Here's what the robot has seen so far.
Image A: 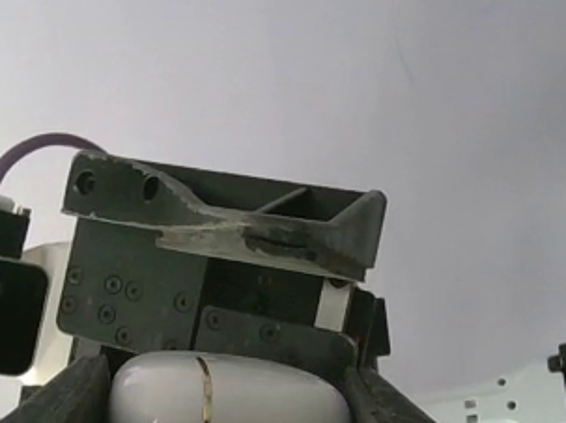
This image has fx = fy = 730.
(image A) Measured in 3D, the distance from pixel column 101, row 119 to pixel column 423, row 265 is 36 cm.
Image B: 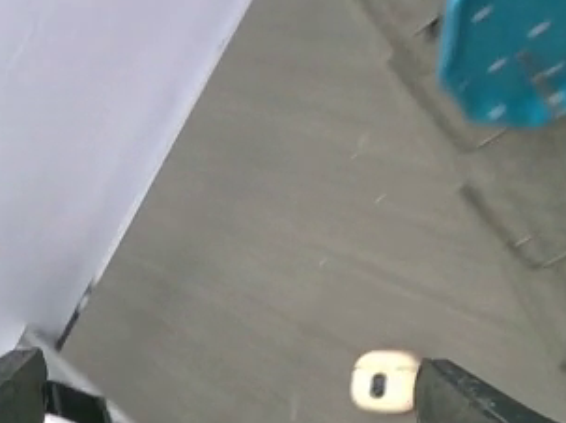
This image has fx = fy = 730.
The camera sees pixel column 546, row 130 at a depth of 55 cm.
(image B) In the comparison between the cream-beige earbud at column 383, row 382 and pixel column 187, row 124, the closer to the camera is the cream-beige earbud at column 383, row 382.
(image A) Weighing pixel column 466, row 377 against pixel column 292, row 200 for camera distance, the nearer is pixel column 292, row 200.
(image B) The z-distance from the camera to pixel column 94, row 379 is 74 cm.
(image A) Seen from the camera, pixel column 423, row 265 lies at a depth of 78 cm.
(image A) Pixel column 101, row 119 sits 73 cm from the camera.
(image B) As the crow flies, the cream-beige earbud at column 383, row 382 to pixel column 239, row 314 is 18 cm.
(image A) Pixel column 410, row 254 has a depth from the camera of 78 cm.
